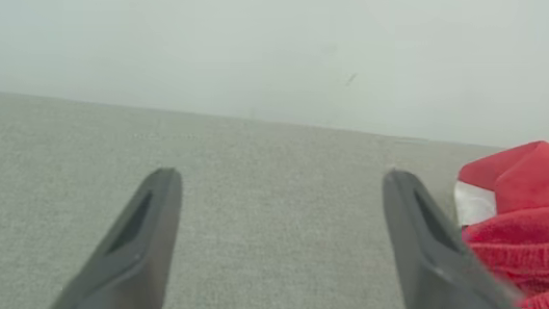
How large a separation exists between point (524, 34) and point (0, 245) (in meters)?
0.653

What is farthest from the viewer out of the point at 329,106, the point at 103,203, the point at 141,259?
the point at 329,106

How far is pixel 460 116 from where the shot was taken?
703mm

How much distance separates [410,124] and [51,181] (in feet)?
1.662

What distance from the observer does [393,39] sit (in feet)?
2.088

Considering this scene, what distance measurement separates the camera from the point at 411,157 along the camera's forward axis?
1.491ft

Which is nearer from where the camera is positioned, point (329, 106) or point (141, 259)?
point (141, 259)

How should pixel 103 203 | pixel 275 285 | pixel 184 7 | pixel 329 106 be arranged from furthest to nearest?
1. pixel 329 106
2. pixel 184 7
3. pixel 103 203
4. pixel 275 285

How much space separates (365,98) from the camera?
0.668 m

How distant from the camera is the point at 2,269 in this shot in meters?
0.243

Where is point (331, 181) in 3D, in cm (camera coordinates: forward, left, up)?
(37.9, -4.3, -2.0)

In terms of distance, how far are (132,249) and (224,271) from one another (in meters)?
0.193

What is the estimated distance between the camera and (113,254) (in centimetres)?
8.3

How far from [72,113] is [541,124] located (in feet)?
2.099

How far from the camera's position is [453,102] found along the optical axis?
692 millimetres

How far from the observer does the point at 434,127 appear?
0.704 metres

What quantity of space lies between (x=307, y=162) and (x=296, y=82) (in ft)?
0.850

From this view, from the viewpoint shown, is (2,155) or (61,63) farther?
(61,63)

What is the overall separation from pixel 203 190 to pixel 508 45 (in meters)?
0.514

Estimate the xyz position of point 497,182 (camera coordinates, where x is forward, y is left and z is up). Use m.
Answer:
(0.319, -0.141, -0.018)

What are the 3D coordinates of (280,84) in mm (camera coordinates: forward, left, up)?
(638, -7, 88)

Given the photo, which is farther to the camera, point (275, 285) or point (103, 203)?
point (103, 203)

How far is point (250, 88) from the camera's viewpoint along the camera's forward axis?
0.634 meters
